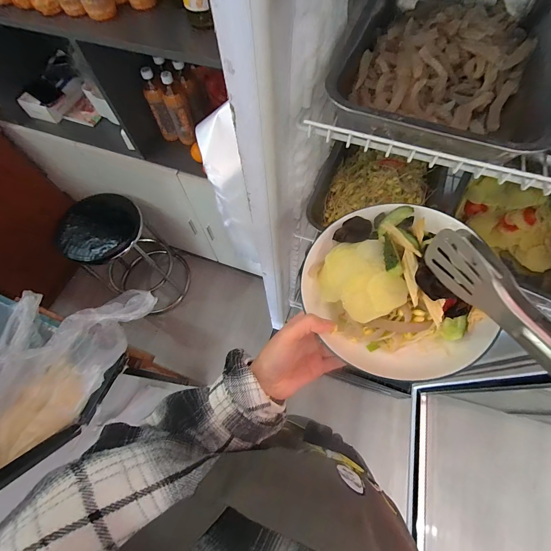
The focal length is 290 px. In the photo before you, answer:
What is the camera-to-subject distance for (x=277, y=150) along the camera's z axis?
35.3 cm

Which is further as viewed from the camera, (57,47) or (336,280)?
(57,47)

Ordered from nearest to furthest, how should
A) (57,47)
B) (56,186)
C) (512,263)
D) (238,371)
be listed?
(238,371), (512,263), (57,47), (56,186)

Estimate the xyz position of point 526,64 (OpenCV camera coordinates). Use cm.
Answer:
(28.3, -23.9, 32.9)

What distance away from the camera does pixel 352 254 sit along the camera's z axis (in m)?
0.32

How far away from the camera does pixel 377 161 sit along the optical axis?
548mm

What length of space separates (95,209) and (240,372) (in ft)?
3.44

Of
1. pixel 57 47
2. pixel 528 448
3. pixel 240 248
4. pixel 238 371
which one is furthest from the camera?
pixel 528 448

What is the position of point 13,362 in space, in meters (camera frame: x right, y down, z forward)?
(-0.475, 0.158, 0.527)

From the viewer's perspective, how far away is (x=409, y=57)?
1.037 ft

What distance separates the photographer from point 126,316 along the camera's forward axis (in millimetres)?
603

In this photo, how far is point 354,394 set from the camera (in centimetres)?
133.0

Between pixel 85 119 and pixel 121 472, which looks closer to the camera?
pixel 121 472

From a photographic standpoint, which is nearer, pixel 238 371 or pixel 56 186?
pixel 238 371

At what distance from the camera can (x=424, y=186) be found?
52.6 cm

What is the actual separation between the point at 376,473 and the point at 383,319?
1.20 metres

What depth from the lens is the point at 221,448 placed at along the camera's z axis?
1.048 ft

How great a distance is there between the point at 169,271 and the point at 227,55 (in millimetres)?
1263

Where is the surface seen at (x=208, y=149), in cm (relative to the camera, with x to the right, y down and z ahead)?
(-11.2, -21.0, 48.3)

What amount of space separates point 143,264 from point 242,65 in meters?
1.55

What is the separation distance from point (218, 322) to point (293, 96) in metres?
1.29

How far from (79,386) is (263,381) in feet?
1.49

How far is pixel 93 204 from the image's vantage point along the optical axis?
41.93 inches
